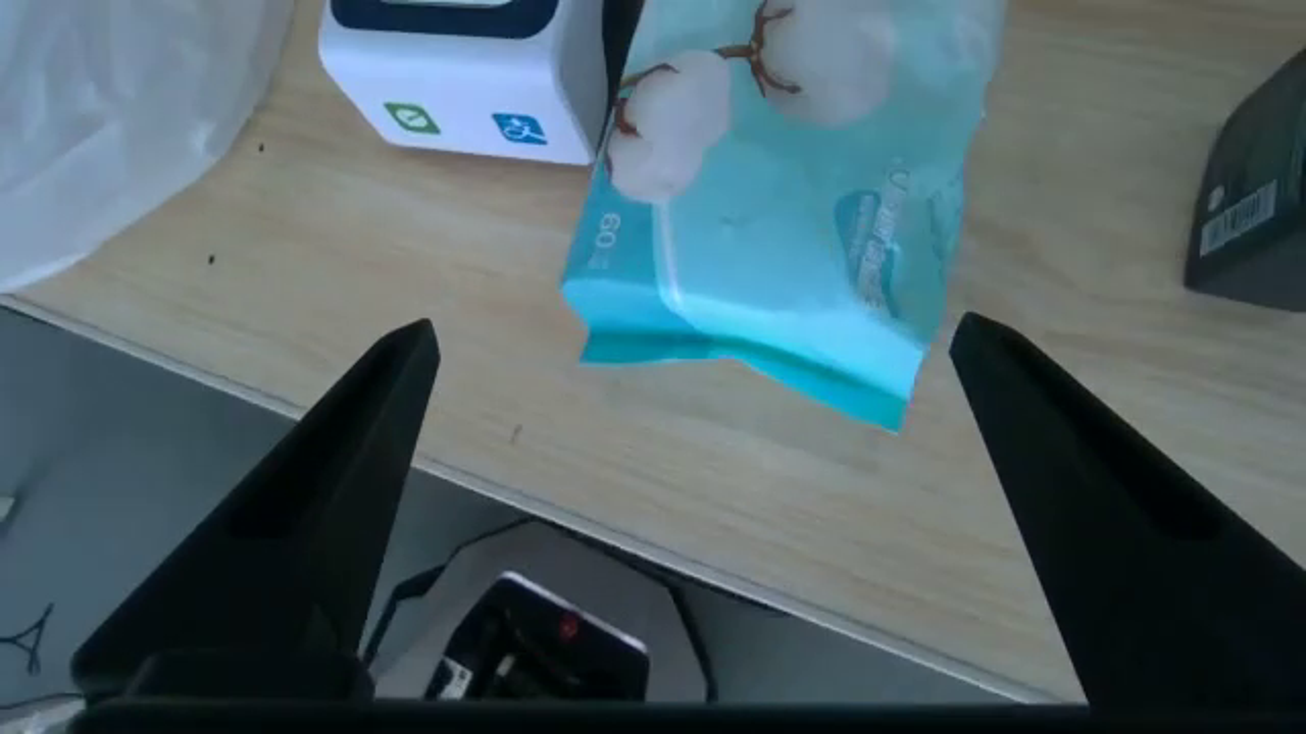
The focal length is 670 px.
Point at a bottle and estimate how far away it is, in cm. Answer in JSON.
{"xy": [1256, 194], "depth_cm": 18.8}
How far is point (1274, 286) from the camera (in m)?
0.20
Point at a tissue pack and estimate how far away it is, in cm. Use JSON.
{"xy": [786, 204], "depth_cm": 17.7}
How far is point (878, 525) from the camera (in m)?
0.22
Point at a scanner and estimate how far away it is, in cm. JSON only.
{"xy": [460, 74], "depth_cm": 21.9}
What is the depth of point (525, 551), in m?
0.95
